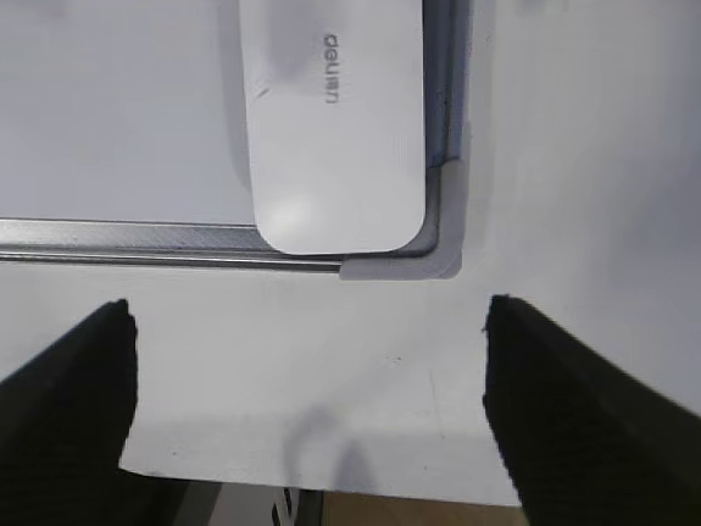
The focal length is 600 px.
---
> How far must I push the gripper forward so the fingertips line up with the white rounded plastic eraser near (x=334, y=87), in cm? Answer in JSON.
{"answer_cm": 13.3}
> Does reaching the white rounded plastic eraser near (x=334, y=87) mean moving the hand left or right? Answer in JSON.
{"answer": "right"}
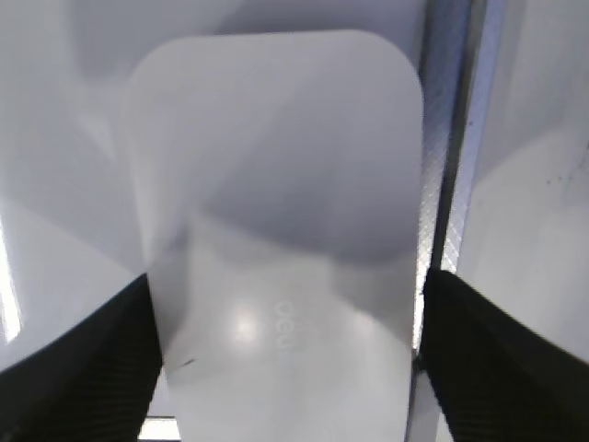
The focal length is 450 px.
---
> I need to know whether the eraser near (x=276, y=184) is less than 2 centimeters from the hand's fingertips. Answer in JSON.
{"answer": false}
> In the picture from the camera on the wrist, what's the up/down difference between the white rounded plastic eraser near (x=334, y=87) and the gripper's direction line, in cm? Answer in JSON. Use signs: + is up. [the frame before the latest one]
{"up_cm": 2.0}
